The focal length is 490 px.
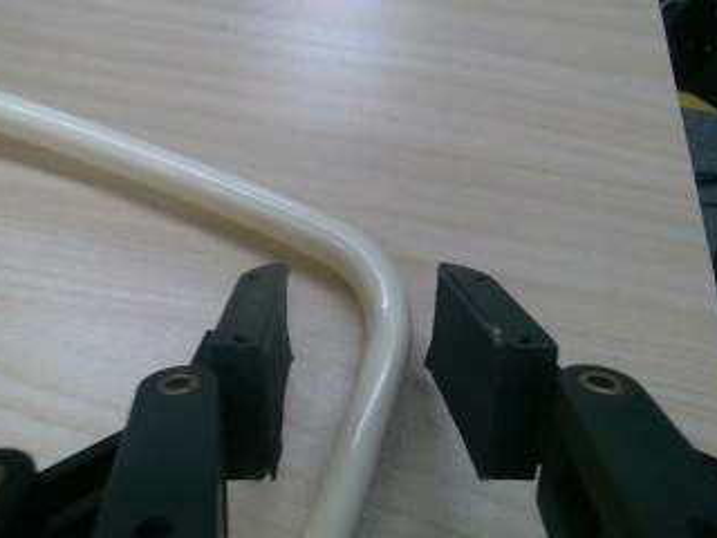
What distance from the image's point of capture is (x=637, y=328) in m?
0.135

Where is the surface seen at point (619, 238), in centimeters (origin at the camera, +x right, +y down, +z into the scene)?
(7.5, -0.9, 14.7)

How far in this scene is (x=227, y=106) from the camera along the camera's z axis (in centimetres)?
15.3

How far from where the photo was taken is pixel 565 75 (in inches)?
6.90

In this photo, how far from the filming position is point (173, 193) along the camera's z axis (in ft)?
0.435

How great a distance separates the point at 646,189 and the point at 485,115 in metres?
0.054

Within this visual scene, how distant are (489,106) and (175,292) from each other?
116 mm

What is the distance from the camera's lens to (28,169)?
0.441ft

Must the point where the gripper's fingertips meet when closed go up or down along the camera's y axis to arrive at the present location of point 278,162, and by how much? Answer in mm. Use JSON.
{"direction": "up", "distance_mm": 41}

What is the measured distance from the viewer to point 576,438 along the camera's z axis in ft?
0.210

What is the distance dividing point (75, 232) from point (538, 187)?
13.5 centimetres

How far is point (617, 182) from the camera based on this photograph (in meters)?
0.156

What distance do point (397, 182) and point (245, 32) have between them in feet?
0.264

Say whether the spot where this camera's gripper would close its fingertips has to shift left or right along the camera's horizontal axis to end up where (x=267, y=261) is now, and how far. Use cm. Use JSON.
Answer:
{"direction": "left", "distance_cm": 2.4}

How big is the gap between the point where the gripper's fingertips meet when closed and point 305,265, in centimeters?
2.5

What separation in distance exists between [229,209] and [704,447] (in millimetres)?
131

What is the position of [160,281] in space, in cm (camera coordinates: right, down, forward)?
(-5.2, 0.3, 12.4)

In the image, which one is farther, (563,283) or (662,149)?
(662,149)

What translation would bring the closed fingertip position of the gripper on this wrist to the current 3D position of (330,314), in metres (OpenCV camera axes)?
(-0.007, 0.003, 0.014)

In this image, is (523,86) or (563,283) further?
(523,86)

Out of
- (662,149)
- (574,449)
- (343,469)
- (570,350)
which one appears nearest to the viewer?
(574,449)

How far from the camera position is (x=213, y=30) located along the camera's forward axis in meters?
0.168

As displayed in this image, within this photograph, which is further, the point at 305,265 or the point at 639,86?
the point at 639,86

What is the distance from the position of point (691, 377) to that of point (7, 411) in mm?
167

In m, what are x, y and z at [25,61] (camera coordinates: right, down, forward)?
(-0.111, -0.069, 0.152)

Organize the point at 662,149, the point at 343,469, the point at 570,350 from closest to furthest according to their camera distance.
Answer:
the point at 343,469, the point at 570,350, the point at 662,149

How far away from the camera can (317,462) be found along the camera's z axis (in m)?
0.111
